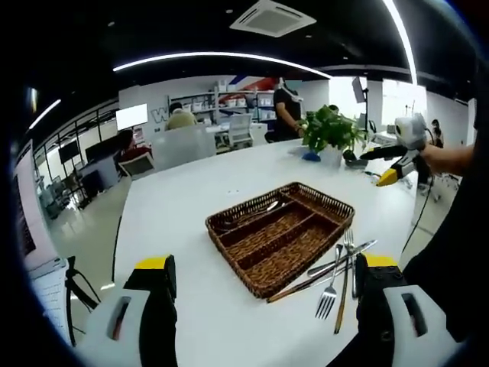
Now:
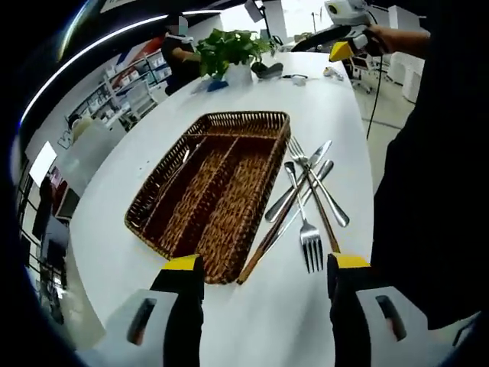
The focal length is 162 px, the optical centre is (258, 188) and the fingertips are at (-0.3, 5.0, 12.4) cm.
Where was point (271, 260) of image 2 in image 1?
[297, 299]
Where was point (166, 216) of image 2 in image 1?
[239, 237]
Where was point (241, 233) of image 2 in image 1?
[287, 273]
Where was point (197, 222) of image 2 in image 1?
[262, 252]
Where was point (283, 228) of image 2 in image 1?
[315, 283]
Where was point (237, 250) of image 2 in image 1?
[278, 282]
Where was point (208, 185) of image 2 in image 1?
[280, 235]
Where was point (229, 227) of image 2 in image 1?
[281, 266]
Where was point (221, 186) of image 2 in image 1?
[288, 240]
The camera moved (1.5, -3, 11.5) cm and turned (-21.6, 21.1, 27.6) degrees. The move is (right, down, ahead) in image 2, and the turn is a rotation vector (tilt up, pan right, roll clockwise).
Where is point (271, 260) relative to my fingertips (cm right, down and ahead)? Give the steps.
In image 1: (297, 299)
Lens distortion: too large to triangulate
Depth ≈ 20.7 cm
Right of the camera ≈ 1.8 cm
Down from the camera ≈ 10.0 cm
Offset = (right, down, depth) - fingertips = (1.8, 10.0, 20.7) - (-0.3, 5.0, 12.4) = (2.1, 5.0, 8.3) cm
Would closing now pinch that exact spot? no
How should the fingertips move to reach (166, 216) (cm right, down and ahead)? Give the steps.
In image 1: (239, 237)
Lens distortion: too large to triangulate
Depth ≈ 26.9 cm
Right of the camera ≈ -17.5 cm
Down from the camera ≈ 5.4 cm
Offset = (right, down, depth) - fingertips = (-17.5, 5.4, 26.9) - (-0.3, 5.0, 12.4) = (-17.2, 0.4, 14.5) cm
Would closing now pinch that exact spot? no
